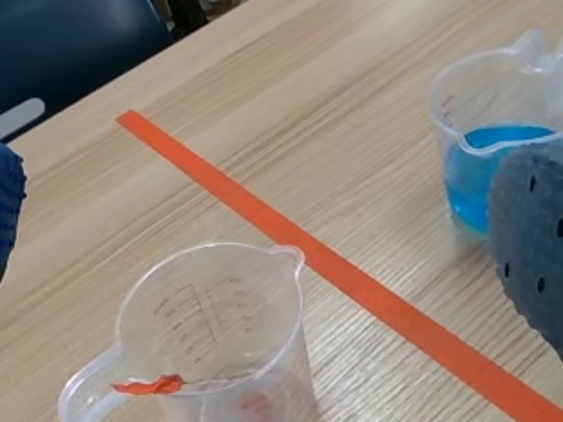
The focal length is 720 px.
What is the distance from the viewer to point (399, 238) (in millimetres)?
472

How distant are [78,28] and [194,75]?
208 millimetres

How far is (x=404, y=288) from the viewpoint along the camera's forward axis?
441 mm

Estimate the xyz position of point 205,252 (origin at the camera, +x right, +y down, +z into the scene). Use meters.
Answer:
(-0.040, 0.022, 0.373)

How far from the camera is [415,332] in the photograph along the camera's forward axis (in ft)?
1.372

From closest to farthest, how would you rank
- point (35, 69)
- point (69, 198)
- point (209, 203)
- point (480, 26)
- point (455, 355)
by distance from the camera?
1. point (455, 355)
2. point (209, 203)
3. point (69, 198)
4. point (480, 26)
5. point (35, 69)

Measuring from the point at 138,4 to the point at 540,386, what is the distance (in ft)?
1.994

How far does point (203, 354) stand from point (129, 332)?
0.083 metres

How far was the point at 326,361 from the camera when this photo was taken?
0.413 m

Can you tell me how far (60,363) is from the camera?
0.444 m

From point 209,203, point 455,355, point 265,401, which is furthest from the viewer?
point 209,203

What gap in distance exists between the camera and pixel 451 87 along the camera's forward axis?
17.86 inches

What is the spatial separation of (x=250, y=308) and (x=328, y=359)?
0.177 feet

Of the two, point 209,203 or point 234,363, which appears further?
point 209,203

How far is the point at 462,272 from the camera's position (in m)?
0.444

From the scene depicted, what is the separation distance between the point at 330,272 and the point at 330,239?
0.030 m

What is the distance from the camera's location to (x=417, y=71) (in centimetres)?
60.2

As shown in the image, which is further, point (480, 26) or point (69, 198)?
point (480, 26)

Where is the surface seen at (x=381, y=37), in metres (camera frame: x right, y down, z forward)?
(0.088, -0.158, 0.654)

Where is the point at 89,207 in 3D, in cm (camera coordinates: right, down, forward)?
(-15.3, -0.3, 55.3)

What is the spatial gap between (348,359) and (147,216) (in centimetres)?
20.0

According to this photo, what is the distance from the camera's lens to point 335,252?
0.473m

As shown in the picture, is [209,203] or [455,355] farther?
[209,203]
